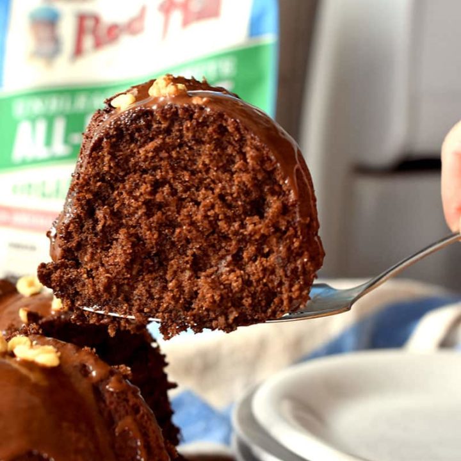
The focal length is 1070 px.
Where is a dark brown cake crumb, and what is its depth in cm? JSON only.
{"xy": [186, 215], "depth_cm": 32.8}
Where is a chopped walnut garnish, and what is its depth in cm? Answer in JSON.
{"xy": [34, 351], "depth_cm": 30.6}
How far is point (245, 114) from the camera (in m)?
0.320
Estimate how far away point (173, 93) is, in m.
0.323
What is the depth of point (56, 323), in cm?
34.9
